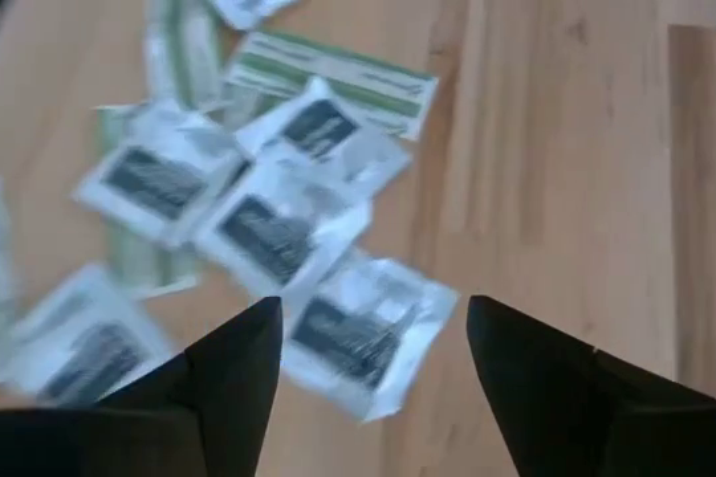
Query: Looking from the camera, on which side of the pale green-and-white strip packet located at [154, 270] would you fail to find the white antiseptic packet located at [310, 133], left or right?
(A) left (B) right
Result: A
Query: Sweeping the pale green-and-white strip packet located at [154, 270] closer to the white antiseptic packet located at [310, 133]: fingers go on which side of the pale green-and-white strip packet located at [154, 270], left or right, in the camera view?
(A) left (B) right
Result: A
